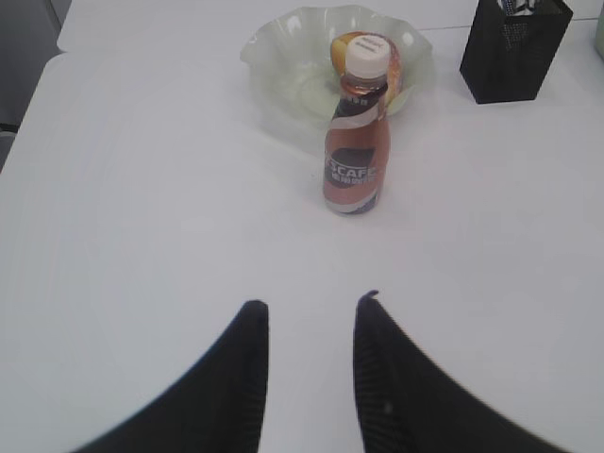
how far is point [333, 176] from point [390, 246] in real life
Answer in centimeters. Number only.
8.4

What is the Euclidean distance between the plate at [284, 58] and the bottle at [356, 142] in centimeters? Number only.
24.4

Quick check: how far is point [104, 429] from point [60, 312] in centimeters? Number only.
11.0

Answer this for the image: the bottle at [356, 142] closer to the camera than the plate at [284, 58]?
Yes.

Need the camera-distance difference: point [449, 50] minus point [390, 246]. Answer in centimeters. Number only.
19.7

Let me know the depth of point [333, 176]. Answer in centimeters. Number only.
41.8

